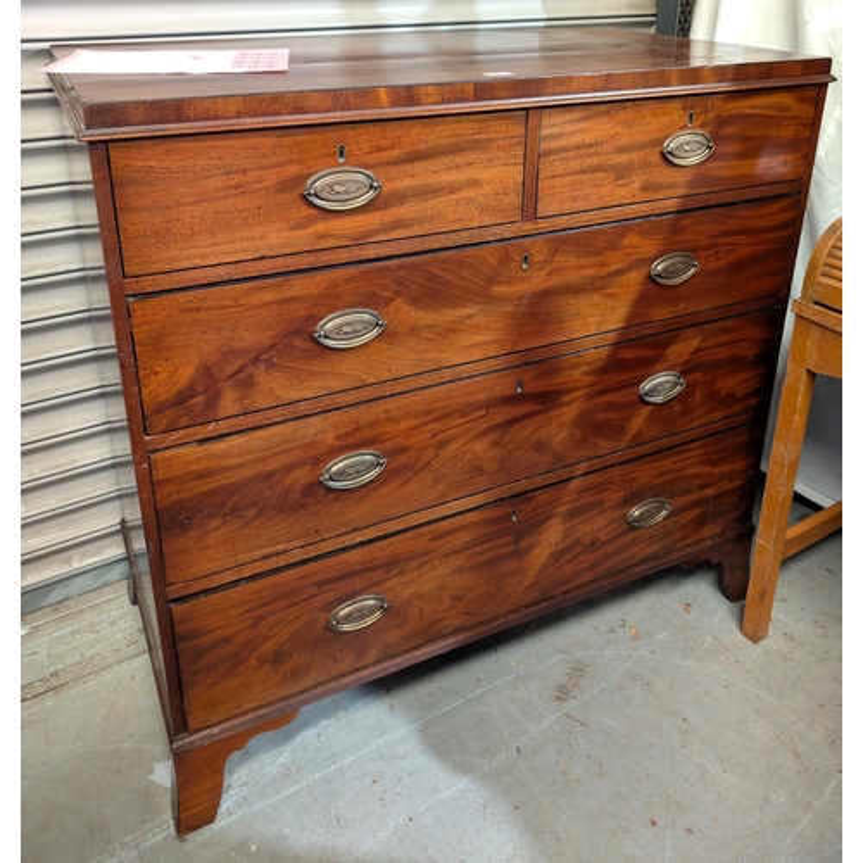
Quick question, how long is the drawer front at (440,311)? A rough figure will do.
1.0 meters, roughly.
What's the distance from my viewpoint to the drawer front at (440,311)? A rough figure will do.
Around 2.0 meters.
